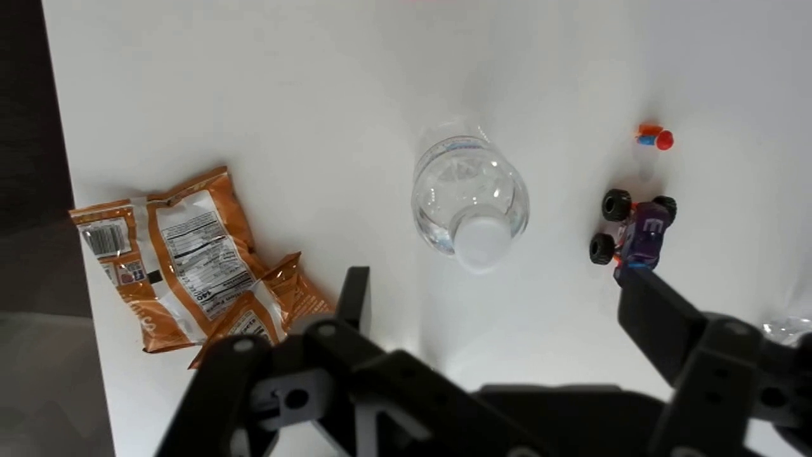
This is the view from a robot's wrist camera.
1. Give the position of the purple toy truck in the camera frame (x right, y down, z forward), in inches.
[7.2, -0.4, 14.2]
